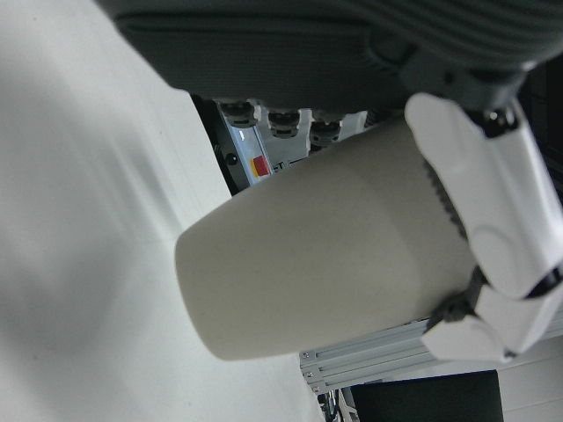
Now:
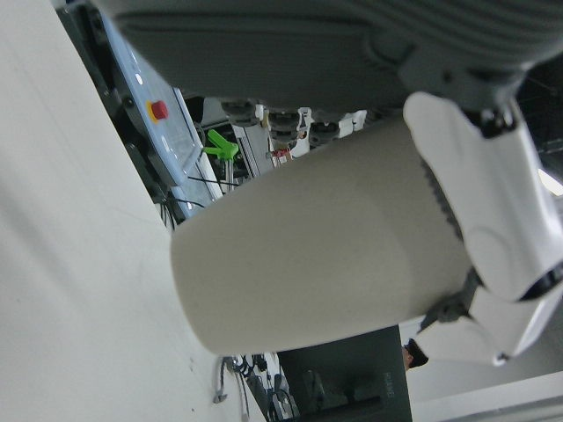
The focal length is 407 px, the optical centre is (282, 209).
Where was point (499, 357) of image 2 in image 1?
on the gripper
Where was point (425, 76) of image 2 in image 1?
on the gripper
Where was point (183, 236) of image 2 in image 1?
moved
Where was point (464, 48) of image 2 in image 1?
on the gripper
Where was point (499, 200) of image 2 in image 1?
moved
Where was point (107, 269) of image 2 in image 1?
hidden
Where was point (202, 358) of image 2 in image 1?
out of view
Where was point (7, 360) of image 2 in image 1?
out of view
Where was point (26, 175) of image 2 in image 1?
hidden
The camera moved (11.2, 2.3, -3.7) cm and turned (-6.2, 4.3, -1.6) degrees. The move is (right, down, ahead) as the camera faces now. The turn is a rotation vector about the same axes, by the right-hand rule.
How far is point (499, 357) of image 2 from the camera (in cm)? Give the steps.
Same point in image 1: it moves with the camera, so can't triangulate
Depth by eye ≈ 9.9 cm
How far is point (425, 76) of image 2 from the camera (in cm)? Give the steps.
Same point in image 1: it moves with the camera, so can't triangulate
Depth by eye ≈ 7.2 cm
